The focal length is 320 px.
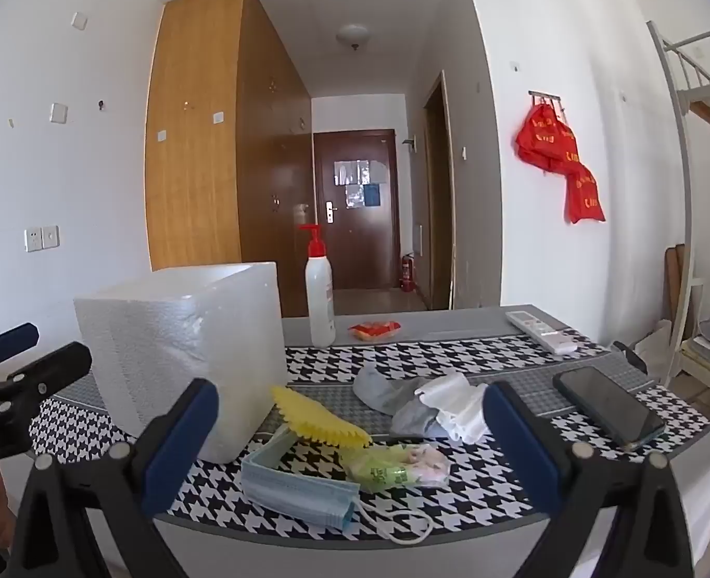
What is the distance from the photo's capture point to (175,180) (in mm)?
1435

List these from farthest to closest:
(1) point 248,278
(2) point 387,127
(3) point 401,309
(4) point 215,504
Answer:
(2) point 387,127 → (3) point 401,309 → (1) point 248,278 → (4) point 215,504

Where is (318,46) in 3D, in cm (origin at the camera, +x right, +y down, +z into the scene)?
(-31.9, -217.8, 224.5)

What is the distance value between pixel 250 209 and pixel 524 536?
1.759 m

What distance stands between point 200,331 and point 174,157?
1.634 m

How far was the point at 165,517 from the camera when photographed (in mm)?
172

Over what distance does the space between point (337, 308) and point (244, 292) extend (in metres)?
3.066

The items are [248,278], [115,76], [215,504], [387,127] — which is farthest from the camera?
[387,127]

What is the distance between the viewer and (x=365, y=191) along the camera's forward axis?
3.850 m

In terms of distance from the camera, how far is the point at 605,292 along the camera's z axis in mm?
1395

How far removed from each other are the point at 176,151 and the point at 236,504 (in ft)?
5.674

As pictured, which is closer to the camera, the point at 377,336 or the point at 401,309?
the point at 377,336

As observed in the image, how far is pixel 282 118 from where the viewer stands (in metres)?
2.282

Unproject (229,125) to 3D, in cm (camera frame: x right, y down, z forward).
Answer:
(-62.8, -82.6, 137.1)

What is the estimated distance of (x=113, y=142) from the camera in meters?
1.120

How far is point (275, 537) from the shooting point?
17.3cm

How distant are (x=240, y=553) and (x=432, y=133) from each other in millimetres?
3038

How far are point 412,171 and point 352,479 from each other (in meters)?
3.741

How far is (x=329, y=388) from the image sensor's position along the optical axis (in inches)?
15.40

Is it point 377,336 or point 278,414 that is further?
point 377,336

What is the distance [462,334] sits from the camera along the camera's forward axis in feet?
1.769

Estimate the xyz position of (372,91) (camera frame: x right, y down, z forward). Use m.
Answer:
(0.231, -2.507, 3.502)

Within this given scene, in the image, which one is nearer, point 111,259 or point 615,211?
point 111,259
